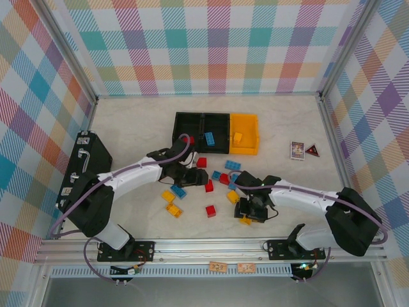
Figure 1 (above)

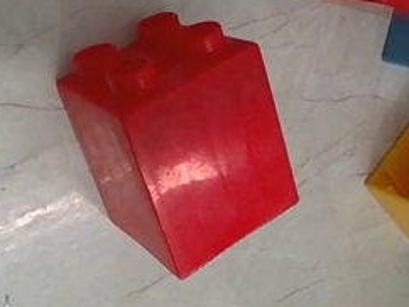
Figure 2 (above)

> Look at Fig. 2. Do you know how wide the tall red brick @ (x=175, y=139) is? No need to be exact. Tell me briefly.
From the image, the width of the tall red brick @ (x=175, y=139) is estimated at 43 mm.
